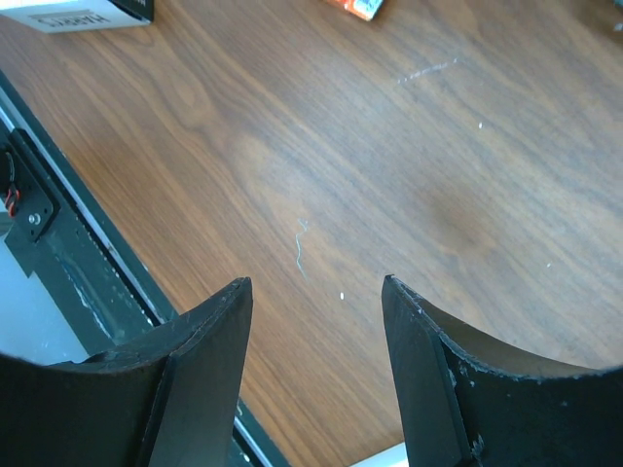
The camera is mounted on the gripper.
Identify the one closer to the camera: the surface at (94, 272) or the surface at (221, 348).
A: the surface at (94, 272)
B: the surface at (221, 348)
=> B
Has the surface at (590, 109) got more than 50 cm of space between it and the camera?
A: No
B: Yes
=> A
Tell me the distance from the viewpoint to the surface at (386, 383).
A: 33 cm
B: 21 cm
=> A
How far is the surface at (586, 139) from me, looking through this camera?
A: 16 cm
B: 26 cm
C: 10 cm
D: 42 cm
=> B
